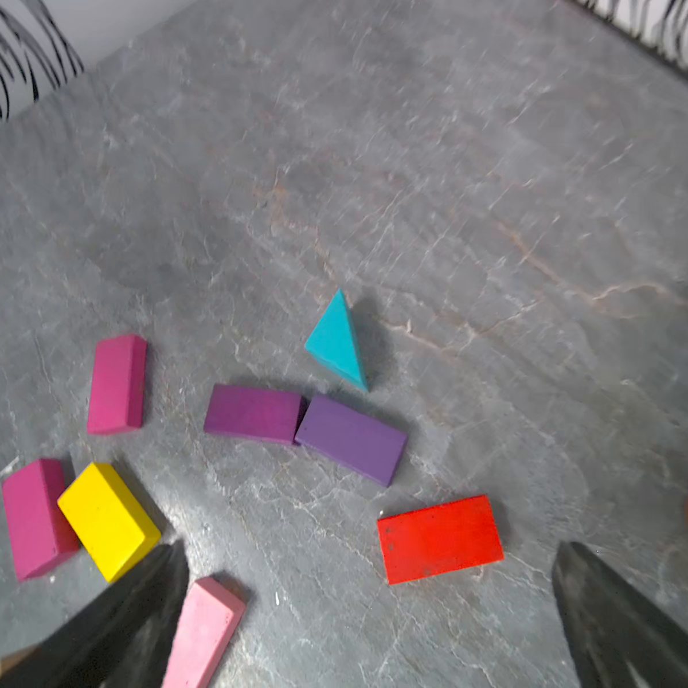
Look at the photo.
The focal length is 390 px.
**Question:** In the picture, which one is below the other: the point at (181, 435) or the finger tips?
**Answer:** The finger tips

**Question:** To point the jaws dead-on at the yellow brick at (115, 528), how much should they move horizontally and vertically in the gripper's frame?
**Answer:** Left: 150 millimetres / down: 103 millimetres

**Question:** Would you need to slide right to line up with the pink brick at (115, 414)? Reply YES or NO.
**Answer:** NO

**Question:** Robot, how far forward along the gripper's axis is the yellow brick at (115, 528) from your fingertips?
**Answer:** 92 millimetres

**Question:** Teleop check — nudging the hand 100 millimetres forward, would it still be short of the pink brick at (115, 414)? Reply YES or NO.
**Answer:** YES

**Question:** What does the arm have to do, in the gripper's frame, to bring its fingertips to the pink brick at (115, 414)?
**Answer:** Left: 166 millimetres / down: 62 millimetres / forward: 139 millimetres

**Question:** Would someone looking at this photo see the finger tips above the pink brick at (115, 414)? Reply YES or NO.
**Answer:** NO

